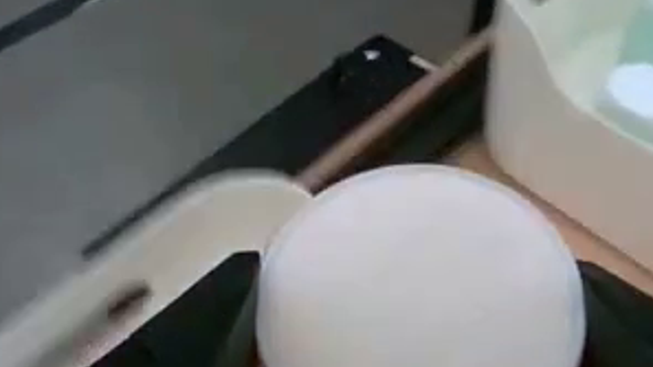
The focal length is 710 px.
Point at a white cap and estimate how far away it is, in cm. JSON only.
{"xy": [421, 304], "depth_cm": 8.9}
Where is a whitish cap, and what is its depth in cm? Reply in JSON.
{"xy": [645, 89], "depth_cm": 24.3}
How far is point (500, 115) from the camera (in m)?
0.276
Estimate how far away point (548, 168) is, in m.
0.272
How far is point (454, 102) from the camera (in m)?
0.300
